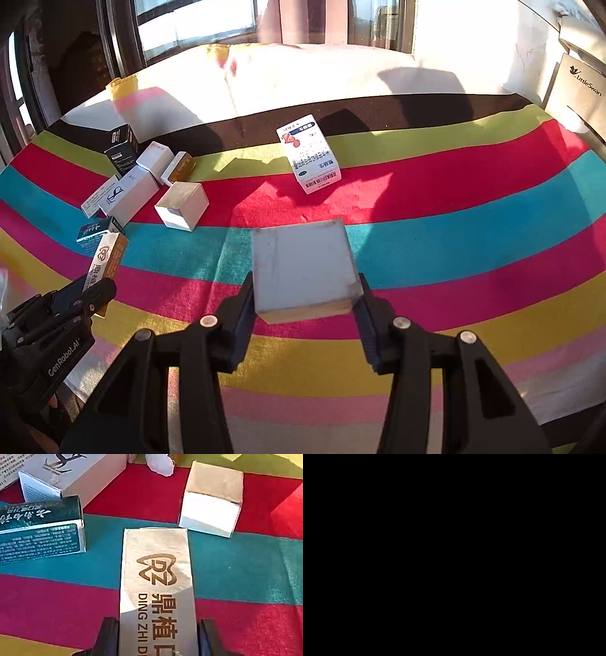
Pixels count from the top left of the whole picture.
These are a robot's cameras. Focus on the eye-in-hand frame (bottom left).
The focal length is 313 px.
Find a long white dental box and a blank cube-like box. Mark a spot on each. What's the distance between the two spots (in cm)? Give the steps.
Long white dental box: at (158, 610), depth ≈ 11.7 cm
Blank cube-like box: at (212, 503), depth ≈ 20.7 cm
Offset across the image ≈ 6.4 cm
Depth offset = 20.7 - 11.7 = 9.0 cm
Total distance = sqrt(offset across the image^2 + depth offset^2) = sqrt(6.4^2 + 9.0^2) = 11.0 cm
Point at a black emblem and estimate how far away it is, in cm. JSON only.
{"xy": [65, 460], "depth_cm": 21.0}
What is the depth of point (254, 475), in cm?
26.4
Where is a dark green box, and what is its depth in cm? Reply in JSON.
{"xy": [29, 531], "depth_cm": 17.5}
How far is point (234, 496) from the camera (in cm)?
20.8
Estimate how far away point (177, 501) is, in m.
0.243
